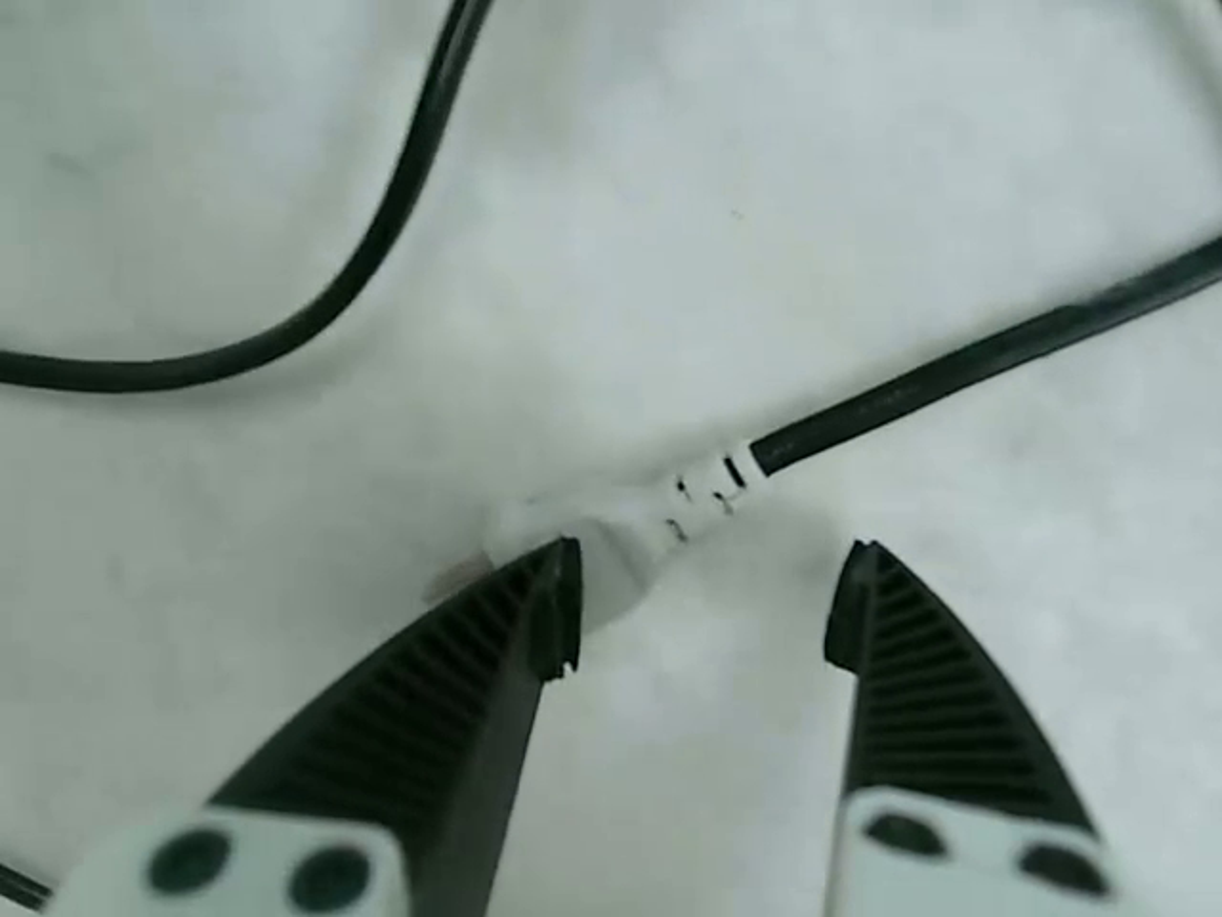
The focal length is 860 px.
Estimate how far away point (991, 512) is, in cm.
13.8
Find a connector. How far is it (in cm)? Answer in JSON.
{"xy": [631, 526], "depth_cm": 14.2}
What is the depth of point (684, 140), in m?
0.124
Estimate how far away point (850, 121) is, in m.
0.122
